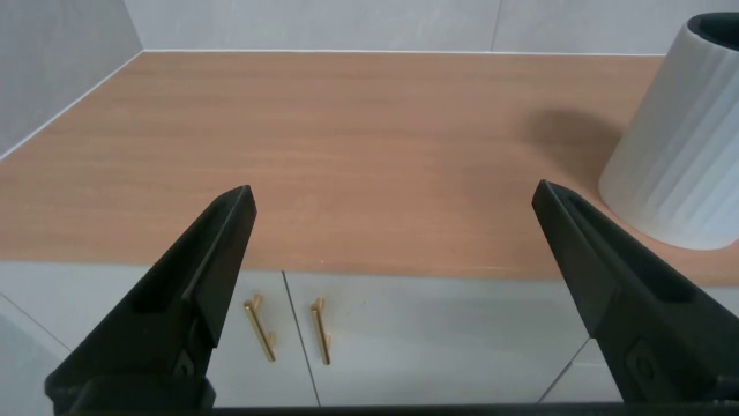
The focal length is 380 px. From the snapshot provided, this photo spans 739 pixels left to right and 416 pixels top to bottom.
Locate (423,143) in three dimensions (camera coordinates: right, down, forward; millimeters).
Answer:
(83, -101, 559)

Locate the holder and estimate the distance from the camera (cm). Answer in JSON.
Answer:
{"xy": [681, 139], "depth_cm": 34.7}

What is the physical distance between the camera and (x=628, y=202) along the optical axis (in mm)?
413

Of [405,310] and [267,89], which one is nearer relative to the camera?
[405,310]

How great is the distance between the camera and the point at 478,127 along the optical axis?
0.595 metres

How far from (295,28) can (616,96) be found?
65.0 centimetres

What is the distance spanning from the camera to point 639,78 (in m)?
0.742

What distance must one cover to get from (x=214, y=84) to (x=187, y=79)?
0.227ft

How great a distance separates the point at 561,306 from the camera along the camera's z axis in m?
0.444

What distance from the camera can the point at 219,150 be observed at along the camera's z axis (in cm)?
54.7

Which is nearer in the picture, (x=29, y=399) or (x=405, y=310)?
(x=405, y=310)

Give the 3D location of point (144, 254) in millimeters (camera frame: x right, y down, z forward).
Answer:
(-240, 46, 404)

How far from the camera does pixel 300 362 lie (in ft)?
2.000

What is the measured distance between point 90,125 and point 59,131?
46mm

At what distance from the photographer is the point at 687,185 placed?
35.8 centimetres

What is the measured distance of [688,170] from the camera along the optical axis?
0.351m

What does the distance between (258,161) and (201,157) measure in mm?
83

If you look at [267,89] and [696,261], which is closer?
[696,261]
